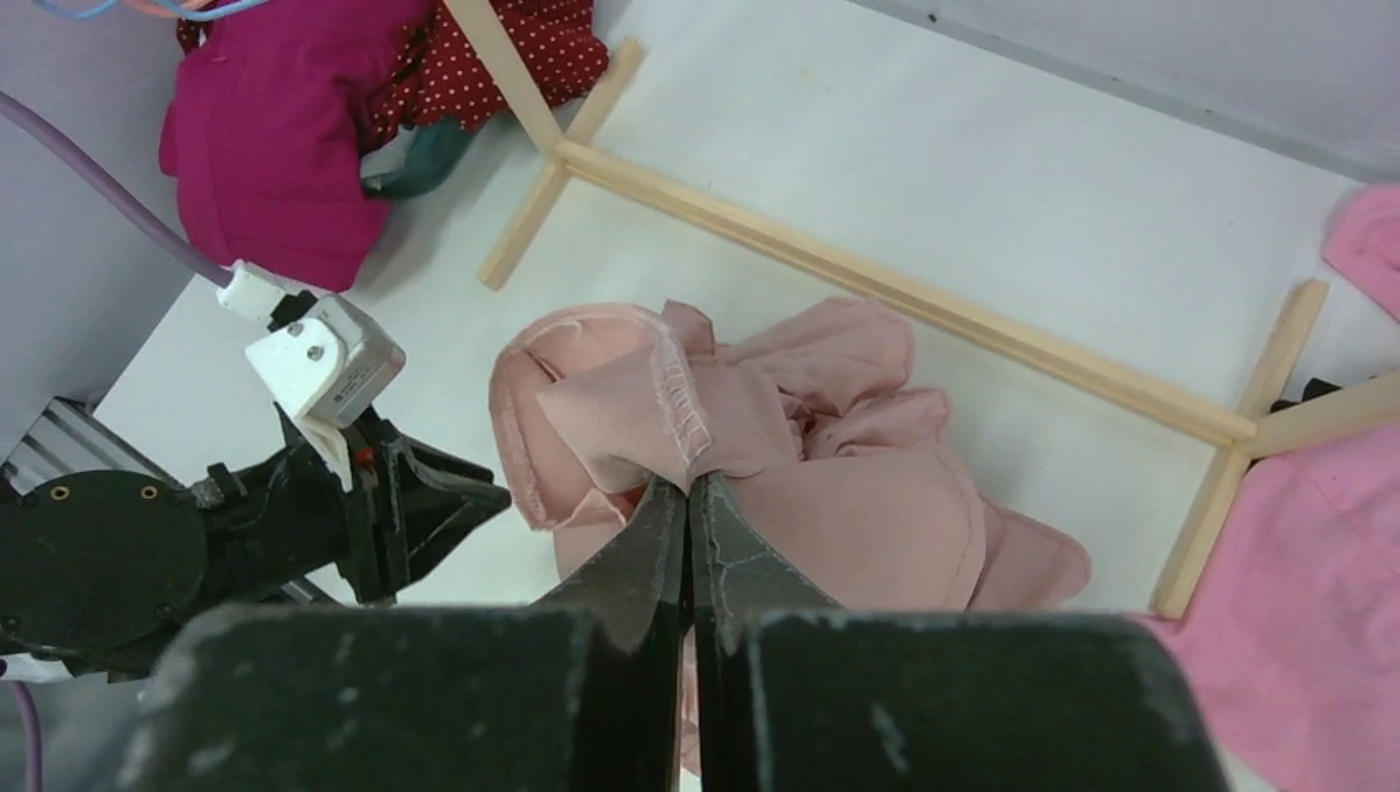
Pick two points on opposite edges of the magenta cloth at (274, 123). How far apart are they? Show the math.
Physical span ≈ 17.8 cm
Edges: (172, 102), (371, 143)
Span in pixels = √((371 - 172)² + (143 - 102)²) = 203 px
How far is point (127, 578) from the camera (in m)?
0.234
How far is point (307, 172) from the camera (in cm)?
56.0
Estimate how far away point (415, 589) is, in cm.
58.9
